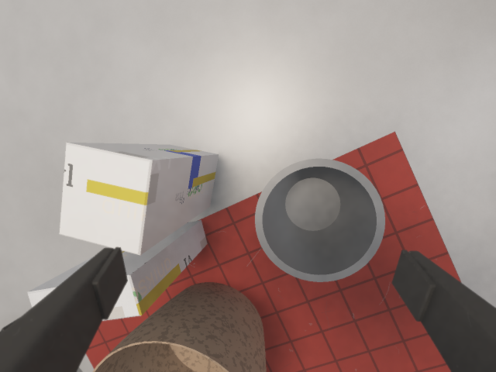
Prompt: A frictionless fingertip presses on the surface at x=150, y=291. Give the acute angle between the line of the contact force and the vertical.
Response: 90°

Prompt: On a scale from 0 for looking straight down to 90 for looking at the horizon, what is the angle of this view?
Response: 12°

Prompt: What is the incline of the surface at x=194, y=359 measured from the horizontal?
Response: 0°

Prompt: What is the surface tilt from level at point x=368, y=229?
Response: 83°

